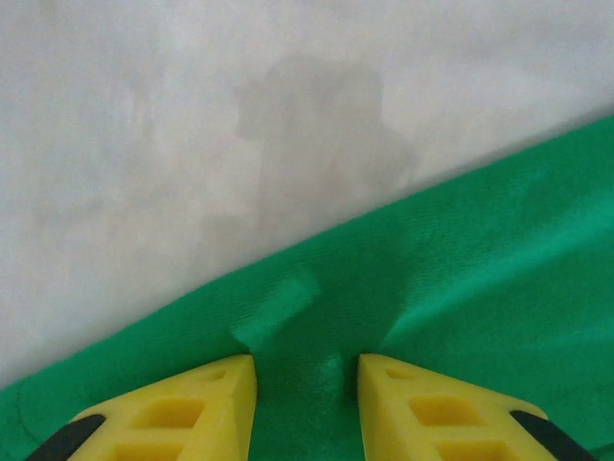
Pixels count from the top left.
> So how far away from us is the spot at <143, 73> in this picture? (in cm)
7.5
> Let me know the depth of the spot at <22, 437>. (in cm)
9.0
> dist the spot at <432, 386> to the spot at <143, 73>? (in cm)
8.3
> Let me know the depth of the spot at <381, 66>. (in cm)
7.4
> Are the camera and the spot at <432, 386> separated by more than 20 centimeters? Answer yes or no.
No
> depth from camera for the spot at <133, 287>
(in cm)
8.8
